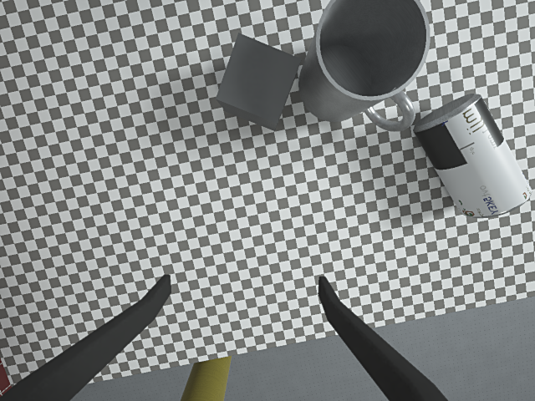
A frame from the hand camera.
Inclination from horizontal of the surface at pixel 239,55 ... 0 deg
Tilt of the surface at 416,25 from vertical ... 0 deg
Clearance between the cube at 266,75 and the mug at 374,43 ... 0.5cm
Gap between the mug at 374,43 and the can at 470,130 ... 3.0cm
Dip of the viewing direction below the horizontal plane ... 82 deg
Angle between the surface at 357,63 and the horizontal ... 0 deg
